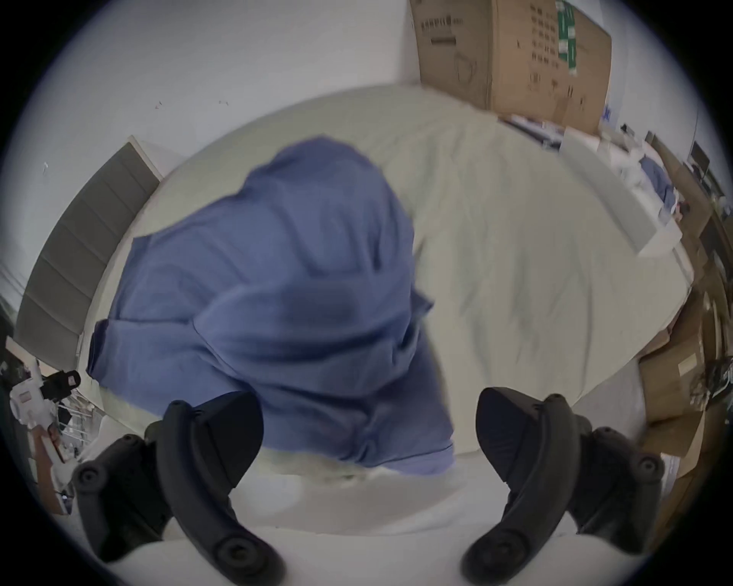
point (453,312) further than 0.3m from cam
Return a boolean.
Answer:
False
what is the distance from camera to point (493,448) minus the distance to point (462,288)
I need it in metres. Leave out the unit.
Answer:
-0.106
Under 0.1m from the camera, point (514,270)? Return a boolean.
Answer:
False
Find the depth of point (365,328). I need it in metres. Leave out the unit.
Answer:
0.195
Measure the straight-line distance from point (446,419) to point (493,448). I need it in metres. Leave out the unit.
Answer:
0.063
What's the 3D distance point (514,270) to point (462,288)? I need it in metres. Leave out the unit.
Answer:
0.059
